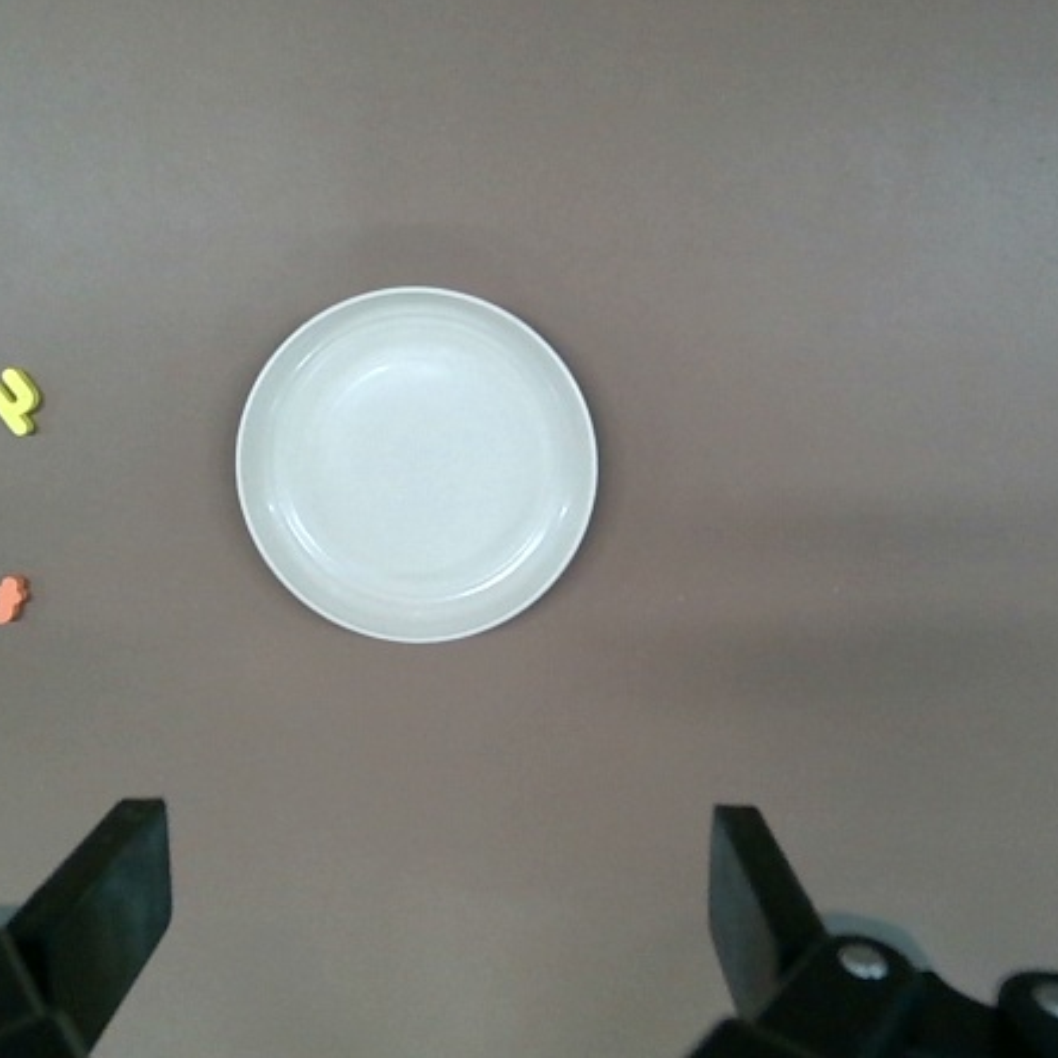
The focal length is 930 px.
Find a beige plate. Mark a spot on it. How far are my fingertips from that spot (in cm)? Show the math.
Where the fingertips would meet: pixel (448, 825), depth ≈ 16.4 cm
Beige plate: pixel (420, 463), depth ≈ 52.6 cm
Forward = object depth - fingertip depth = 52.6 - 16.4 = 36.2 cm
Right of the fingertips ≈ -3.9 cm
Down from the fingertips ≈ -7.5 cm
Total distance = sqrt(forward^2 + right^2 + down^2) = sqrt(36.2^2 + (-3.9)^2 + (-7.5)^2) = 37.2 cm
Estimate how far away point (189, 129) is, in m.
0.498
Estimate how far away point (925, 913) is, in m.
0.589
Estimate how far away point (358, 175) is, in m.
0.503
